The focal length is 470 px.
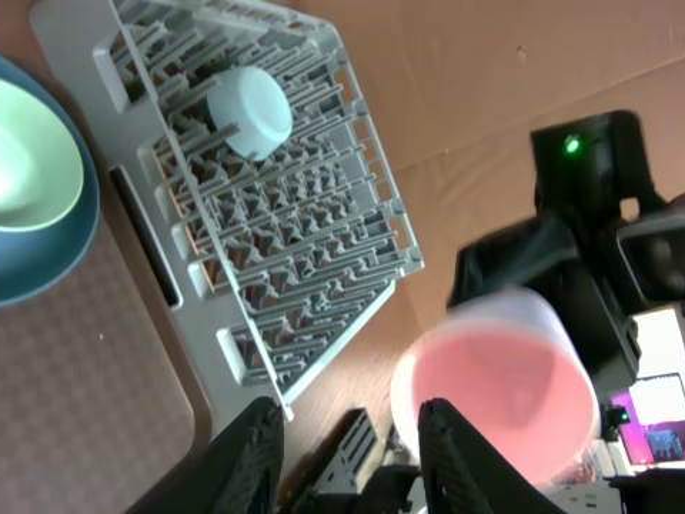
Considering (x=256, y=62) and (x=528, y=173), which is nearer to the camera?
(x=256, y=62)

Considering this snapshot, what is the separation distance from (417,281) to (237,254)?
1.685ft

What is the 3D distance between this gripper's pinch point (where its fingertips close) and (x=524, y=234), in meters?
0.17

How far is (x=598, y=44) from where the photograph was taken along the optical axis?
74.4 cm

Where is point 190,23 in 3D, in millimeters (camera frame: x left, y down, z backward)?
(183, -282, -559)

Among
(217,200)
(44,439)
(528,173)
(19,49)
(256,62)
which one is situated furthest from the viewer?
(528,173)

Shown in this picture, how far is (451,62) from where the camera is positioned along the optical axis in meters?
0.84

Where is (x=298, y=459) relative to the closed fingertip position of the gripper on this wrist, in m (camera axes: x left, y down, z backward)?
(0.056, 0.226, -0.501)

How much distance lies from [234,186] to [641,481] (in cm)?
52.6

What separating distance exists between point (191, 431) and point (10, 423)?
0.548ft

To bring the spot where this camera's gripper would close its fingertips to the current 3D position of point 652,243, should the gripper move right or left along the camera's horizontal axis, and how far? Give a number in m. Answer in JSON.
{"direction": "right", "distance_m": 0.153}

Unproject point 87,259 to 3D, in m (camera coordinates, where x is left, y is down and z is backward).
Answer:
(0.233, 0.002, -0.424)

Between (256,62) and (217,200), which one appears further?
(256,62)

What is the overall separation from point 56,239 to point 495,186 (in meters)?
0.73

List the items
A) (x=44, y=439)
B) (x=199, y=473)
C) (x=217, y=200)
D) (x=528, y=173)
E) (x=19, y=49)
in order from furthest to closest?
(x=528, y=173) → (x=217, y=200) → (x=19, y=49) → (x=44, y=439) → (x=199, y=473)

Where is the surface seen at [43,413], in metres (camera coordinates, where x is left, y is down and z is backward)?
(0.233, 0.122, -0.361)

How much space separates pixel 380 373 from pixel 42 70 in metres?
0.66

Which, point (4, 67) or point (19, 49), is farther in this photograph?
point (19, 49)

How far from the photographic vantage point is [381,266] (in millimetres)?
843

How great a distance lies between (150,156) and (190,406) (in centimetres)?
25.2

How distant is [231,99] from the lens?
0.53 m

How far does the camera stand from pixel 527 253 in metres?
0.23

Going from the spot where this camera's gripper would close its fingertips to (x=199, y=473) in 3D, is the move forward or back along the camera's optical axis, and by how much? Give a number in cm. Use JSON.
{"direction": "back", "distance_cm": 3.2}

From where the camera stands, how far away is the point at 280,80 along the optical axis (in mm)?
724

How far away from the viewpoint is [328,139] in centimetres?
80.3

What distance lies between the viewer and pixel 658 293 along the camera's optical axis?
23.1 cm

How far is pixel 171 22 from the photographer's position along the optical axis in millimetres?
544
